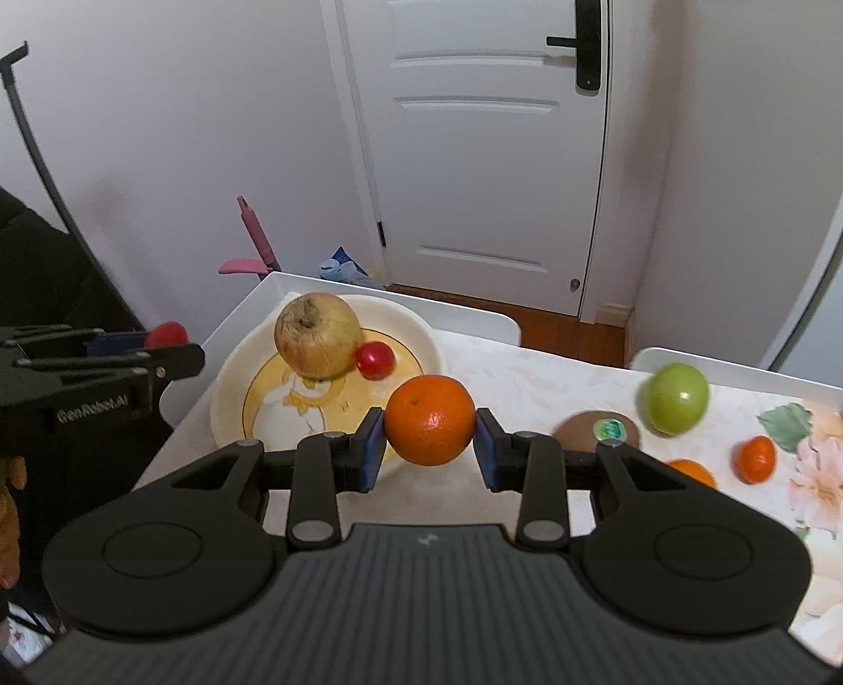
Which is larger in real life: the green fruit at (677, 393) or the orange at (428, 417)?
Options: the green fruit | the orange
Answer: the green fruit
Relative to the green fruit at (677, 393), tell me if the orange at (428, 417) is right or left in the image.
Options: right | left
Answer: left
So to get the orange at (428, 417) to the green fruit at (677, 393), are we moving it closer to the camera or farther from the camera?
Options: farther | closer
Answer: farther
